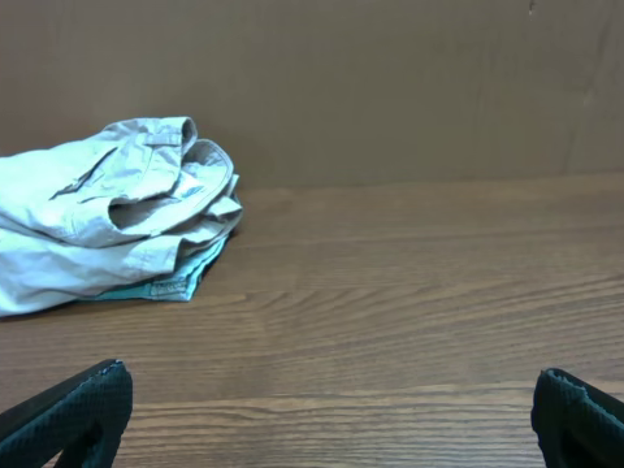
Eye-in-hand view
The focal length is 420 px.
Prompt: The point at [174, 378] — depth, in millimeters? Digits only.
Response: 324

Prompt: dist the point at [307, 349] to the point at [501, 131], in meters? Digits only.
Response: 0.427

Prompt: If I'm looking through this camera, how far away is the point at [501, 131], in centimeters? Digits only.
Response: 57.5

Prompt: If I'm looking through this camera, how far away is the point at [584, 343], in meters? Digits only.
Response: 0.319

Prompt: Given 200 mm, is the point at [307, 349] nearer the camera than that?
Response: no

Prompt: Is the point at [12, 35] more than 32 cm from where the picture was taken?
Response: yes

